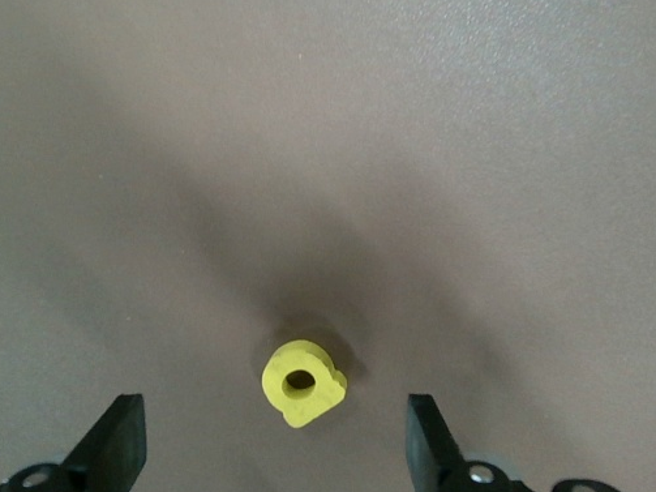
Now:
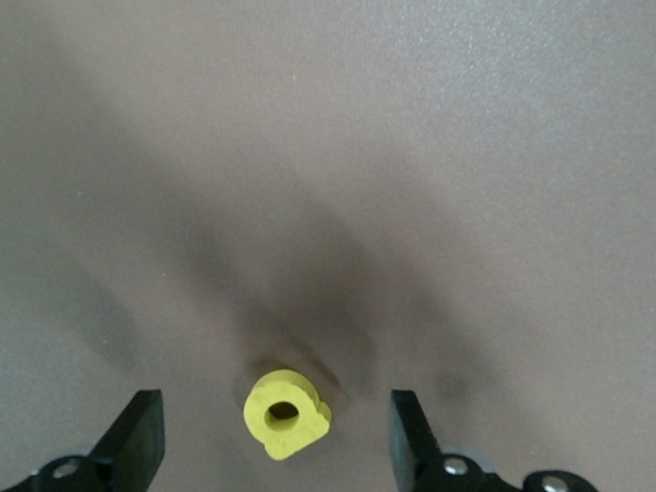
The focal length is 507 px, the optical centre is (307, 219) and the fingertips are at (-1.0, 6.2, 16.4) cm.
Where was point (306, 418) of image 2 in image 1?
[322, 386]
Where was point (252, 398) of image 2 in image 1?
[269, 368]
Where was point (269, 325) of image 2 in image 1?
[284, 299]
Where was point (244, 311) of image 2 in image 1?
[260, 284]
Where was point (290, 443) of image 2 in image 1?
[307, 410]
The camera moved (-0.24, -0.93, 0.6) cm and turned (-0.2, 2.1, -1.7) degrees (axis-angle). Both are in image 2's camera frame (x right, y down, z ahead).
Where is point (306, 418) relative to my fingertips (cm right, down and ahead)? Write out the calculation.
Match in image 1: (322, 386)
Lens distortion: small
Corrected for the turn = (322, 386) rotated by (0.2, -2.1, 1.7) degrees = (298, 384)
Disparity in y = 384 − 418 = -34 px
Pixels from centre = 384 − 219 = 165 px
Depth = (focal length × move down − pixels from centre × move ahead) ÷ disparity = (507 × (-0.93) − 165 × 0.6) ÷ (-34) = (-471.51 − 99) ÷ (-34) = -570.51 ÷ (-34) = 16.8 cm
Right of the camera = (x − centre x) × depth ÷ focal length = (306 − 307) × 16.8 ÷ 507 = 0.0 cm
Down from the camera = (y − centre y) × depth ÷ focal length = (418 − 219) × 16.8 ÷ 507 = 6.6 cm
Offset = (right, down, depth) − fingertips = (0.0, 6.6, 16.8) − (-1.0, 6.2, 16.4) = (1.0, 0.4, 0.4) cm
Would the fingertips close on that exact spot? yes
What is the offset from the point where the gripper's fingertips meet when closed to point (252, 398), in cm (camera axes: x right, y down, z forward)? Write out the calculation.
Match in image 1: (269, 368)
Lens distortion: small
Corrected for the turn = (269, 368) rotated by (0.2, -2.1, 1.7) degrees = (246, 365)
Disparity in y = 365 − 398 = -33 px
Pixels from centre = 365 − 219 = 146 px
Depth = (focal length × move down − pixels from centre × move ahead) ÷ disparity = (507 × (-0.93) − 146 × 0.6) ÷ (-33) = (-471.51 − 87.6) ÷ (-33) = -559.11 ÷ (-33) = 16.9 cm
Right of the camera = (x − centre x) × depth ÷ focal length = (252 − 307) × 16.9 ÷ 507 = -1.8 cm
Down from the camera = (y − centre y) × depth ÷ focal length = (398 − 219) × 16.9 ÷ 507 = 6.0 cm
Offset = (right, down, depth) − fingertips = (-1.8, 6.0, 16.9) − (-1.0, 6.2, 16.4) = (-0.8, -0.2, 0.5) cm
Would the fingertips close on that exact spot? maybe
